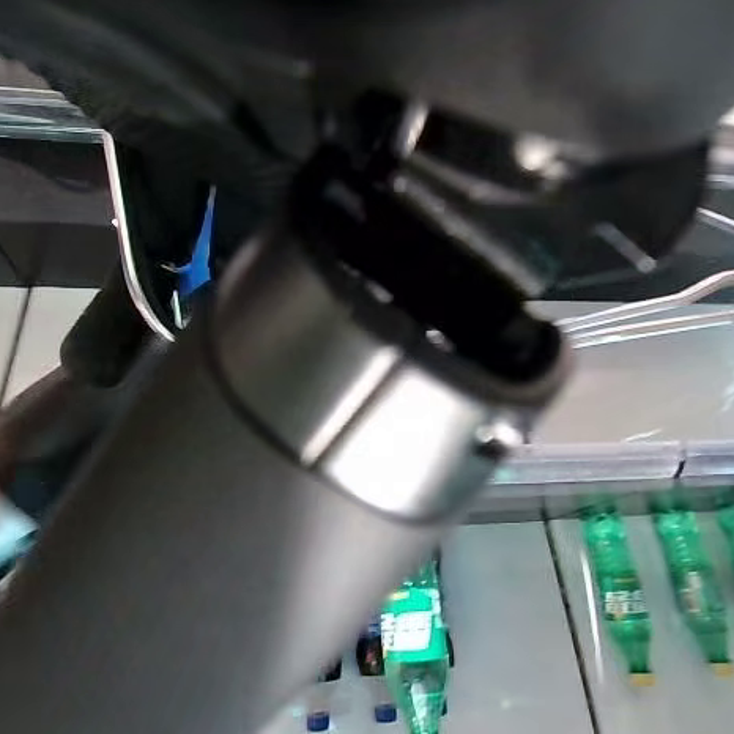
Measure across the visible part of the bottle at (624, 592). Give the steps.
True span ≈ 5.6 cm
Endpoints: (600, 599), (641, 589)
Span in the image = sqrt((641 - 600)^2 + (599 - 589)^2) = 42 px
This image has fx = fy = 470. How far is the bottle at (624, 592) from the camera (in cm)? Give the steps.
Distance = focal length * true span / span in the image = 470 * 5.6 / 42 = 62.7 cm
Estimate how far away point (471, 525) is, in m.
0.710
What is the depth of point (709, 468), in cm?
49.9
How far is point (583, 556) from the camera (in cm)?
71.0
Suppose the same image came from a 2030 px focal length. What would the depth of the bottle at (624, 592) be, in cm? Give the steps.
Distance = focal length * true span / span in the image = 2030 * 5.6 / 42 = 270.7 cm
